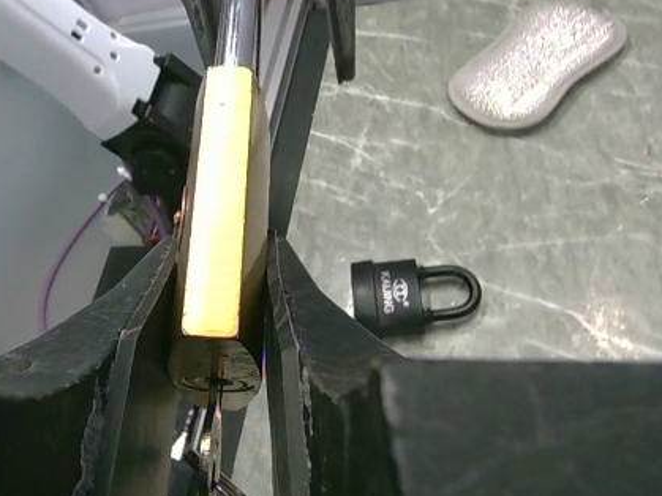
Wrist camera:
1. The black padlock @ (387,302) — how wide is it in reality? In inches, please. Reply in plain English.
The span of the black padlock @ (387,302) from edge to edge is 2.0 in.
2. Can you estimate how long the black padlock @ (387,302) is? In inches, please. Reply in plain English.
Lengthwise, the black padlock @ (387,302) comes in at around 3.4 in.
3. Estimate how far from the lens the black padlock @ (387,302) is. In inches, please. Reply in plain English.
The depth at the black padlock @ (387,302) is 17.0 in.
